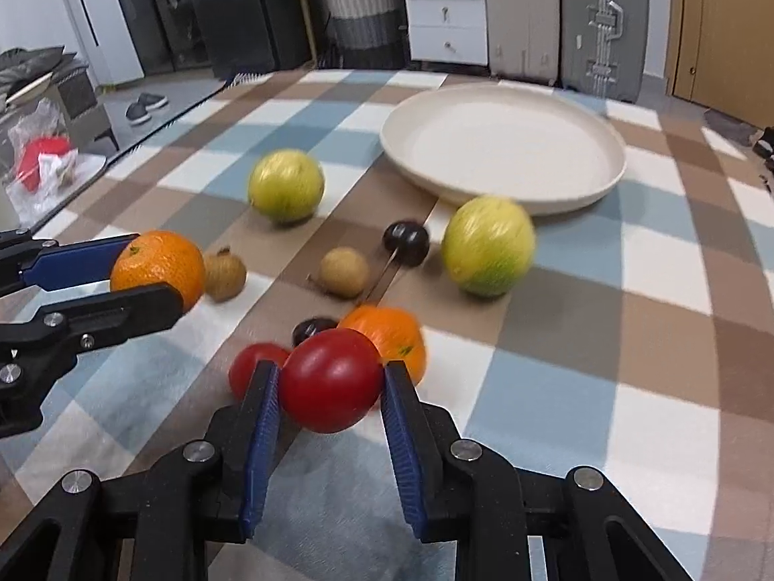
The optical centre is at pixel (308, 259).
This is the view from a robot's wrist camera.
Write the position of the dark cherry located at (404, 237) relative to the camera as x, y, z, in inches, using the axes x right, y up, z backward. Answer: (1.6, 0.8, -8.8)
